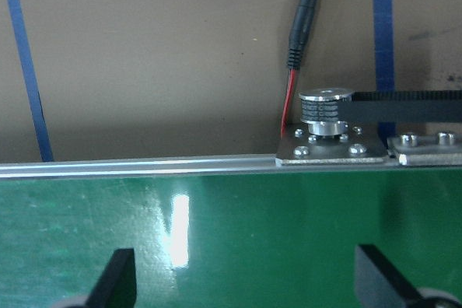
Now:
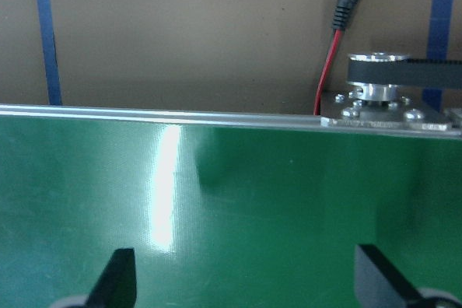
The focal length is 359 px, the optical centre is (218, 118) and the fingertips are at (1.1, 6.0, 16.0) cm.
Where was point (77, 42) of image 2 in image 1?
[60, 98]
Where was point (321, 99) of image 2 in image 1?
[284, 134]
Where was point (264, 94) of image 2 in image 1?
[235, 131]
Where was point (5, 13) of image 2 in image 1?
out of view
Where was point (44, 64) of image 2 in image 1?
[33, 121]
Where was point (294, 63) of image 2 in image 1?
[258, 101]
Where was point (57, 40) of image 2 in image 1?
[43, 98]
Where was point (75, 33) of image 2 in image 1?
[58, 91]
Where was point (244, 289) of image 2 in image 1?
out of view
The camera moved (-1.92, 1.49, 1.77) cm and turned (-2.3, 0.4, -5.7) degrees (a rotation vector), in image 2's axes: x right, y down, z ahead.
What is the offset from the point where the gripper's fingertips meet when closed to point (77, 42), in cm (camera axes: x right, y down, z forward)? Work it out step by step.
Same point in image 1: (60, 98)
Lens distortion: small
Corrected for the turn = (60, 98) rotated by (2.3, -0.4, 5.7) degrees = (60, 68)
Parallax in y = 68 - 42 = 26 px
Pixels from centre = 68 - 118 = -50 px
Depth = (focal length × move down - pixels from centre × move ahead) / parallax = (359 × 1.49 - (-50) × 1.77) / 26 = (534.91 - (-88.5)) / 26 = 623.41 / 26 = 24.0 cm
Right of the camera = (x - centre x) × depth / focal length = (77 - 218) × 24.0 / 359 = -9.4 cm
Down from the camera = (y - centre y) × depth / focal length = (42 - 118) × 24.0 / 359 = -5.1 cm
Offset = (right, down, depth) - fingertips = (-9.4, -5.1, 24.0) - (1.1, 6.0, 16.0) = (-10.5, -11.1, 8.0) cm
Between the fingers? no
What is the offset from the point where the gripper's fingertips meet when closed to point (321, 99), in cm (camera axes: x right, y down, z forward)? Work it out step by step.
Same point in image 1: (284, 134)
Lens distortion: small
Corrected for the turn = (284, 134) rotated by (2.3, -0.4, 5.7) degrees = (280, 126)
Parallax in x = 280 - 321 = -41 px
Pixels from centre = 280 - 218 = 62 px
Depth = (focal length × move right - pixels from centre × move ahead) / parallax = (359 × (-1.92) - 62 × 1.77) / (-41) = (-689.28 - 109.74) / (-41) = -799.02 / (-41) = 19.5 cm
Right of the camera = (x - centre x) × depth / focal length = (321 - 218) × 19.5 / 359 = 5.6 cm
Down from the camera = (y - centre y) × depth / focal length = (99 - 118) × 19.5 / 359 = -1.0 cm
Offset = (right, down, depth) - fingertips = (5.6, -1.0, 19.5) - (1.1, 6.0, 16.0) = (4.5, -7.0, 3.5) cm
Between the fingers? no
